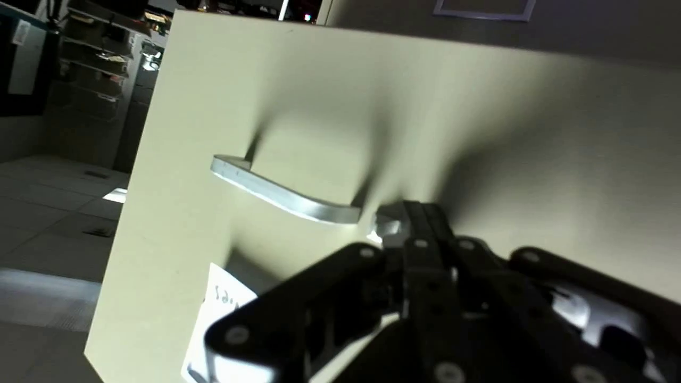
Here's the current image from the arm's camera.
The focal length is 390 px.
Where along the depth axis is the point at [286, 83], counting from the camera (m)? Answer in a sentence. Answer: The distance from the camera to the point at [286, 83] is 0.265m.
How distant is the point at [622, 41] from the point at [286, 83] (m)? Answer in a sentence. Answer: The distance of the point at [286, 83] from the point at [622, 41] is about 0.240m.
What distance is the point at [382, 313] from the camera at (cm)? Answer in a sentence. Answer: The distance between the lens and the point at [382, 313] is 12.6cm.
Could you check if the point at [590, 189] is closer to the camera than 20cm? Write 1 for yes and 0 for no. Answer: 1
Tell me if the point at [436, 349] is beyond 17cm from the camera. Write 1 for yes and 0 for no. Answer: 0
